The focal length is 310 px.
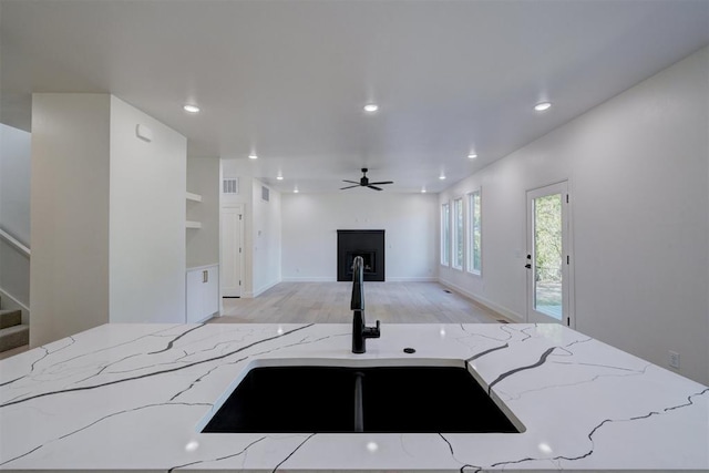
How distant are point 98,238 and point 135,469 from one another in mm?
2969

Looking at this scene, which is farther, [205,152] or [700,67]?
[205,152]

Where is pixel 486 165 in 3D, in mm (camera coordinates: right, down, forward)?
(2407, -1289, 5582)

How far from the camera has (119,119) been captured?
9.41 ft

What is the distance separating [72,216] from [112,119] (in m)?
0.95

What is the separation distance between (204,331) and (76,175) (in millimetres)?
2540

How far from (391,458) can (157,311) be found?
3.60 m

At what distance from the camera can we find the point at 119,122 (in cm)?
287

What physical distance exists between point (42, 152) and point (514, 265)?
18.7ft

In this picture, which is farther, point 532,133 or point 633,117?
point 532,133

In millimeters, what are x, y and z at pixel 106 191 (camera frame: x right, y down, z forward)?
(-2222, -408, 2756)

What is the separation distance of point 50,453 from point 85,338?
83 cm

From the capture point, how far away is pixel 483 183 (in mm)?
5828

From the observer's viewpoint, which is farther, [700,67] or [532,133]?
[532,133]

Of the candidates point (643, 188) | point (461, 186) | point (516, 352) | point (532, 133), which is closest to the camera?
point (516, 352)

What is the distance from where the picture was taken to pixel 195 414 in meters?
0.69

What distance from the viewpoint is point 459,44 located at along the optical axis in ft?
6.75

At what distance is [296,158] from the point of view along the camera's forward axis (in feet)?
16.5

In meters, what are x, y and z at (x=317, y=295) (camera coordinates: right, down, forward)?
(-0.83, 1.32, 6.90)

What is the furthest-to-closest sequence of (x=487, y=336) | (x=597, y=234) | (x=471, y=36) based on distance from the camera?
(x=597, y=234) → (x=471, y=36) → (x=487, y=336)

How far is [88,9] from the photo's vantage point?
1757 mm

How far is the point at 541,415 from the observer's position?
685 millimetres

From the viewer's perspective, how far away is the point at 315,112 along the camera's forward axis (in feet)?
10.4
